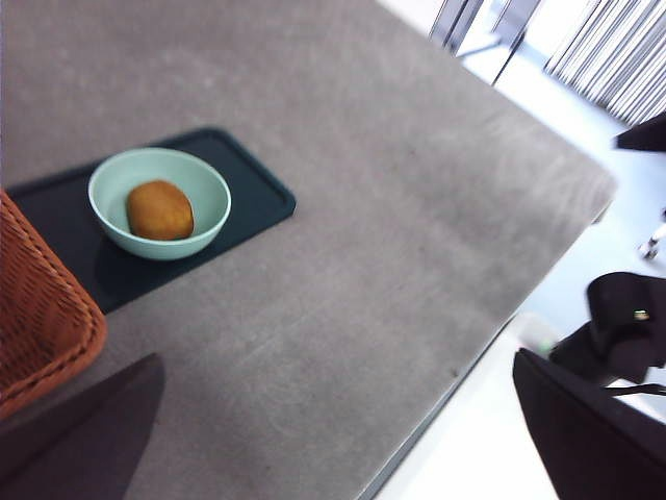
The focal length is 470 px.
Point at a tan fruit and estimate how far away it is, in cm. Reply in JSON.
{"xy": [159, 209], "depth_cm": 43.7}
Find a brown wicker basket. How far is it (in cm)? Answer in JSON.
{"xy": [32, 313], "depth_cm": 36.5}
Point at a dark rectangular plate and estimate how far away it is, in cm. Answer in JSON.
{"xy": [249, 186], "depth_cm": 55.6}
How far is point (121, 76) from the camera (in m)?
0.610
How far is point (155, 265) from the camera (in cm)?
45.5
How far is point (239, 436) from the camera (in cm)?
38.0
